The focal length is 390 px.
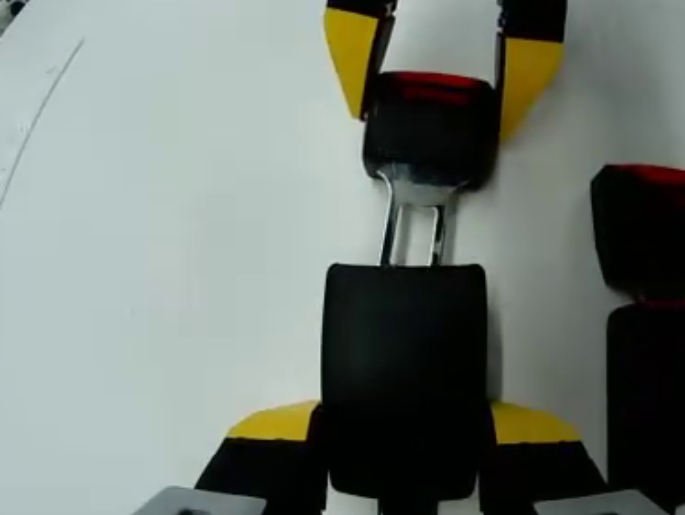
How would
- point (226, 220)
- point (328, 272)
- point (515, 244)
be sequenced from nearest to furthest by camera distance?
point (328, 272)
point (515, 244)
point (226, 220)

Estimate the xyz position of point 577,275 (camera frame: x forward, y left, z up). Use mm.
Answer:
(130, -90, -9)

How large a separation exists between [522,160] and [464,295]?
3.12 inches

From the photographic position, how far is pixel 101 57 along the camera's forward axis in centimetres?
25.2

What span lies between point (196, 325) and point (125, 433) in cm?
7.0

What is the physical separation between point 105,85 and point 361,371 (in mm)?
276

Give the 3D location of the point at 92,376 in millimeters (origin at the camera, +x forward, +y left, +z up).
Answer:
(163, 130, -63)

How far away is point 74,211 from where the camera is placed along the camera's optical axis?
199 mm

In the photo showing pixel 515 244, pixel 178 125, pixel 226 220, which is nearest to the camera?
pixel 515 244

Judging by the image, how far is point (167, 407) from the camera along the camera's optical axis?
0.494ft

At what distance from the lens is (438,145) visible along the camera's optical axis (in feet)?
0.442

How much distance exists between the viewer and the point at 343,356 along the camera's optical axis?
109mm

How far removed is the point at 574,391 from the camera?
118 millimetres

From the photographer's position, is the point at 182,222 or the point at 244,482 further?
the point at 182,222

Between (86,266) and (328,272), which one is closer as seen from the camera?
(328,272)

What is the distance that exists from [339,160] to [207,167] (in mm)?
68

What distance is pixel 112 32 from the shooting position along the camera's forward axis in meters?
0.264

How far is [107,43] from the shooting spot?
259 mm

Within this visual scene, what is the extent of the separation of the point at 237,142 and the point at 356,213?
0.075 m

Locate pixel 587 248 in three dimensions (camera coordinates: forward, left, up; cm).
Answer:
(13.2, -9.6, 0.2)

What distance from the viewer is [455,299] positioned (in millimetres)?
107

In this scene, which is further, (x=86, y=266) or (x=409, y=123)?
(x=86, y=266)

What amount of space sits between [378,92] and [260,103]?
0.076m
